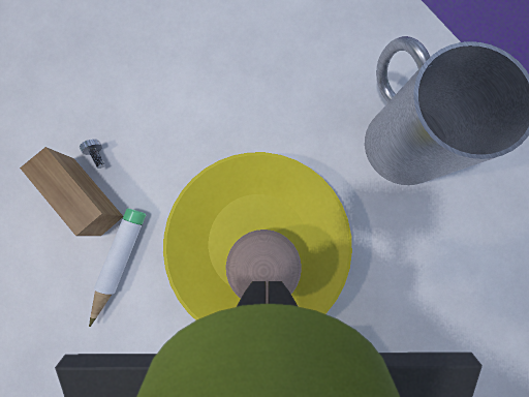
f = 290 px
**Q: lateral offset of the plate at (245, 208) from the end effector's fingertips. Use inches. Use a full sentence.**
With respect to the gripper tips, the lateral displacement of the plate at (245, 208) is 0.8 inches left.

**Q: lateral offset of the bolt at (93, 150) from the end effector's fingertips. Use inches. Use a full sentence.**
With respect to the gripper tips, the lateral displacement of the bolt at (93, 150) is 6.6 inches left.

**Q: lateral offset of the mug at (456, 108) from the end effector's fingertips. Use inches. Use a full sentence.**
With respect to the gripper tips, the lateral displacement of the mug at (456, 108) is 6.8 inches right.

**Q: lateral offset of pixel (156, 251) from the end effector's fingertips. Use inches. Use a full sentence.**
With respect to the gripper tips, the lateral displacement of pixel (156, 251) is 4.2 inches left.

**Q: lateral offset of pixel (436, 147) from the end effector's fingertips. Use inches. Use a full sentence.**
With respect to the gripper tips, the lateral displacement of pixel (436, 147) is 4.5 inches right.

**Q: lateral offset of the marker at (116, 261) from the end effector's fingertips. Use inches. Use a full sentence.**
With respect to the gripper tips, the lateral displacement of the marker at (116, 261) is 5.4 inches left.

